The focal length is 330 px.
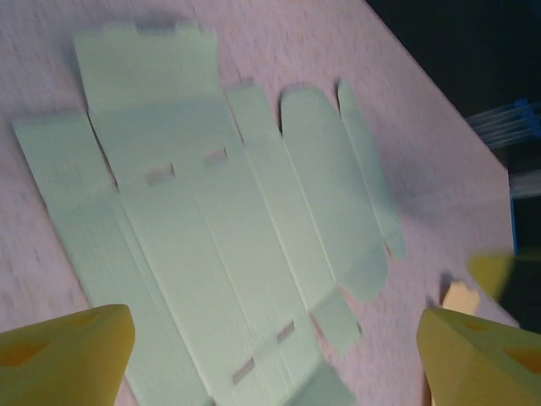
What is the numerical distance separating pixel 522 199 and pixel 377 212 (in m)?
0.61

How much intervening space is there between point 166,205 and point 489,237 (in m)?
0.61

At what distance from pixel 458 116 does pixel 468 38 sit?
0.17 m

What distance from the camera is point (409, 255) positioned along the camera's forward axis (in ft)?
1.31

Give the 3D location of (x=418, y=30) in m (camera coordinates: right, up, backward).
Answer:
(0.203, 0.236, -0.449)

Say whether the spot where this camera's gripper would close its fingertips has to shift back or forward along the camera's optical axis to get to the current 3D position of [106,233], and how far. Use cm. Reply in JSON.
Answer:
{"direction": "forward", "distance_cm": 9.1}

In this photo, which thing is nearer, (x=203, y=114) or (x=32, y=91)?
(x=32, y=91)

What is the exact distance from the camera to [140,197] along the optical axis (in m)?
0.20

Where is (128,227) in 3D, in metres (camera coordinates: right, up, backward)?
(-0.083, -0.014, -0.192)

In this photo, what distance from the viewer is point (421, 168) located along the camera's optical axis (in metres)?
0.46

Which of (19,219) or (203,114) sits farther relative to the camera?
(203,114)

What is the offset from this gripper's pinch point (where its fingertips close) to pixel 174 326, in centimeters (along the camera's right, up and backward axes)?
(-6.0, -4.2, -10.8)

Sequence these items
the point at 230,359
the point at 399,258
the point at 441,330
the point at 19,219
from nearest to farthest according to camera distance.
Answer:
the point at 441,330 < the point at 19,219 < the point at 230,359 < the point at 399,258

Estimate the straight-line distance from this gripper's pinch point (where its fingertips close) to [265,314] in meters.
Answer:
0.16

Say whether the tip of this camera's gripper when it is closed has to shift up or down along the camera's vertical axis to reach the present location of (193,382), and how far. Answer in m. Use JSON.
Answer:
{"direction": "down", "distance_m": 0.078}

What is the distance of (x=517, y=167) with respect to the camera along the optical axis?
2.375 feet

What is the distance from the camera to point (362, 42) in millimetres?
401

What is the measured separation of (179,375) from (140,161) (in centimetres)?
13.3

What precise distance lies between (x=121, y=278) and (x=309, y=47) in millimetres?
276

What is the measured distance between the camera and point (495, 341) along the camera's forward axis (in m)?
0.07

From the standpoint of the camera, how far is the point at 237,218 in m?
0.24

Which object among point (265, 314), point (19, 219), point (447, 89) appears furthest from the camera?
point (447, 89)

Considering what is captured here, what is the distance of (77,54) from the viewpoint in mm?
187

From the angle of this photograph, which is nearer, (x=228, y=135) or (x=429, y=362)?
(x=429, y=362)

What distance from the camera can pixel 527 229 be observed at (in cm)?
73.0

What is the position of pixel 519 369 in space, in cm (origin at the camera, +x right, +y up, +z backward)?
(4.6, -3.1, -6.0)

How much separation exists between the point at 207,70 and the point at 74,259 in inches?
6.23
